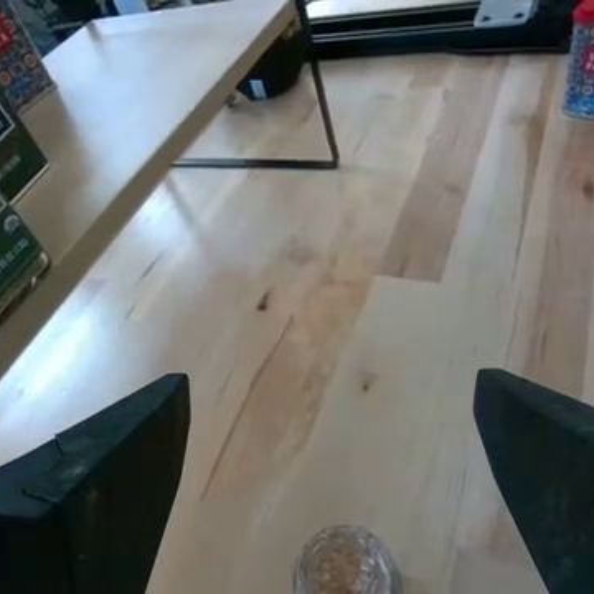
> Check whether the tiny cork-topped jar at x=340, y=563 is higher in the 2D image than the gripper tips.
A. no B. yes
A. no
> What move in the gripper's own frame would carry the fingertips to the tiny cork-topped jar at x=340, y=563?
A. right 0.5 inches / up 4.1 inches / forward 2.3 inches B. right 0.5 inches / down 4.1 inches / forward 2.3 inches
B. right 0.5 inches / down 4.1 inches / forward 2.3 inches
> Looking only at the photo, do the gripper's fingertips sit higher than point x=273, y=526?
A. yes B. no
A. yes
